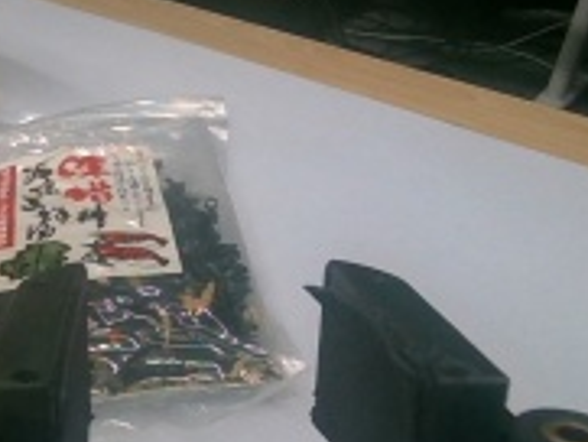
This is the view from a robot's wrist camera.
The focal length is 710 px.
Of the surface at (24, 34) and the surface at (550, 313), nearest the camera position is the surface at (550, 313).
Of the surface at (34, 173) and the surface at (115, 303), nearest the camera position is the surface at (115, 303).
Of the surface at (420, 43) and the surface at (550, 164), nearest the camera position is the surface at (550, 164).
The surface at (102, 147) lies at roughly 41.8 centimeters from the camera.
The 3D distance between the surface at (34, 173) and the surface at (102, 147) comes to 4.6 centimeters.
